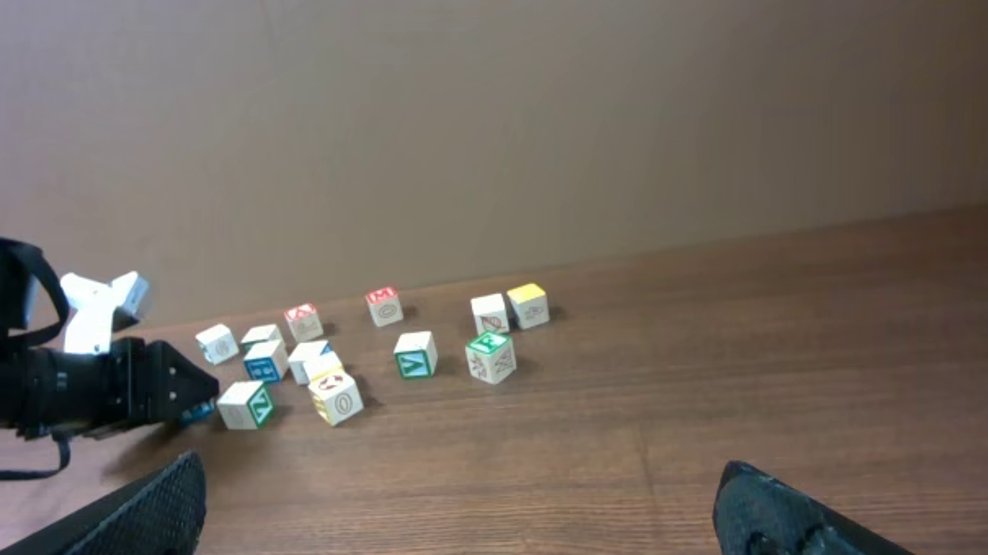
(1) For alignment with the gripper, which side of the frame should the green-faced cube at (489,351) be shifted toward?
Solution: left
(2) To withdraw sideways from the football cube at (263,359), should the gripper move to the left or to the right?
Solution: right
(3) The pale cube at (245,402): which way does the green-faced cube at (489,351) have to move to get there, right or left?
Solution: left
